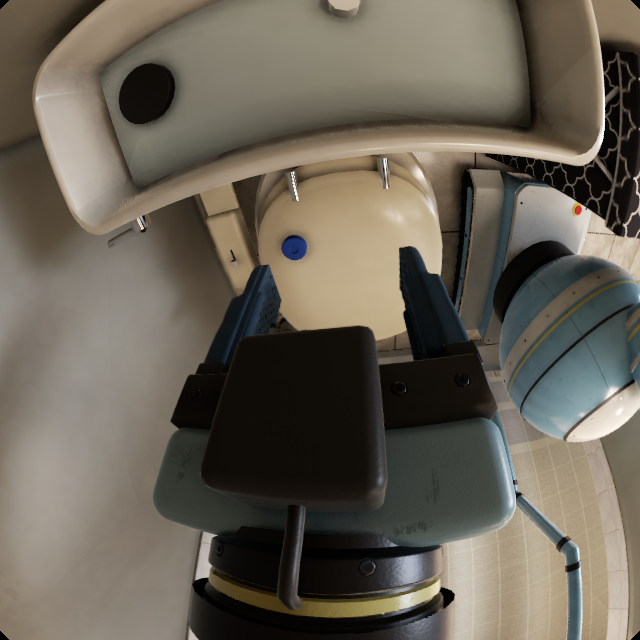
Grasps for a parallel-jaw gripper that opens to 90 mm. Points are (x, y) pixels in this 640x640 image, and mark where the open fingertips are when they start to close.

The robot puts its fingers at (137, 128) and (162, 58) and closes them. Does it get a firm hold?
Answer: Yes

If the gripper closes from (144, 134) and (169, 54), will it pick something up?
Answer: Yes

